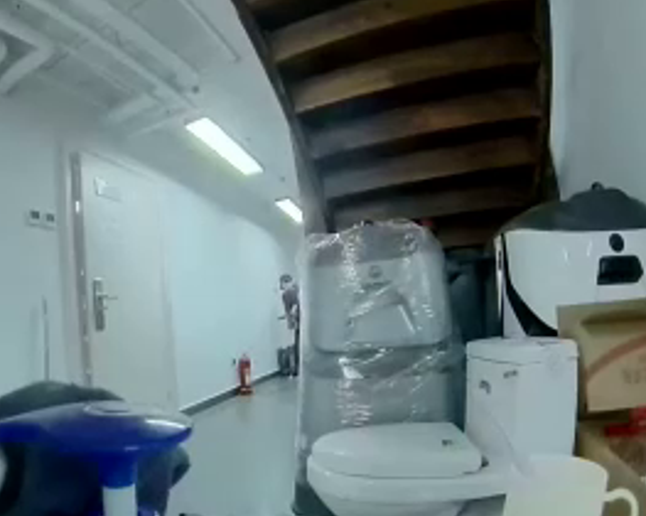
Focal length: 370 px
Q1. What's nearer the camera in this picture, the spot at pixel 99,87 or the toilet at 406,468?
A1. the toilet at 406,468

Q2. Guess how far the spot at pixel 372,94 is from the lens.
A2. approx. 1.84 meters

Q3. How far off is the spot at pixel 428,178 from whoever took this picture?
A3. approx. 2.17 meters

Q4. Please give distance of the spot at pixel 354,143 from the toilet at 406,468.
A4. approx. 1.56 meters

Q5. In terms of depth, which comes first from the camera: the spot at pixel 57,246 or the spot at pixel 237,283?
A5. the spot at pixel 57,246

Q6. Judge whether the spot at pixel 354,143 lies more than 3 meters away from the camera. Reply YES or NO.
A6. NO

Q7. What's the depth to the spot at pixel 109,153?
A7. approx. 2.32 meters

